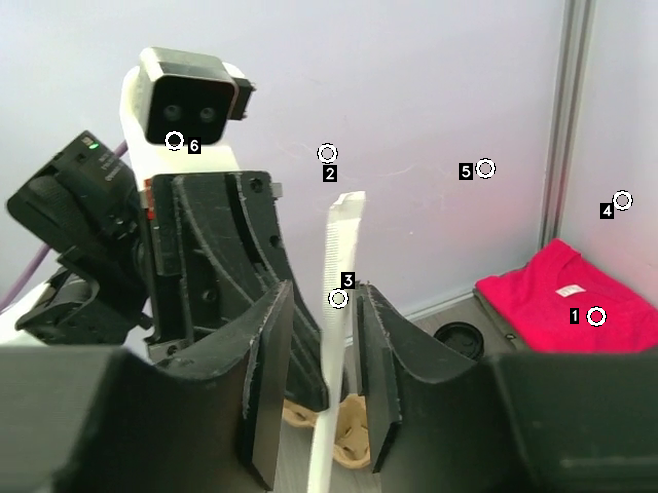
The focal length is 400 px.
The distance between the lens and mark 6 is 21.1 centimetres.
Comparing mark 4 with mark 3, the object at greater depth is mark 4.
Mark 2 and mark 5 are 30.3 centimetres apart.
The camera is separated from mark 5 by 73.7 centimetres.
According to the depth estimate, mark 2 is 64.9 centimetres from the camera.
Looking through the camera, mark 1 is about 66.3 centimetres away.
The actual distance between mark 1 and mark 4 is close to 19.9 centimetres.
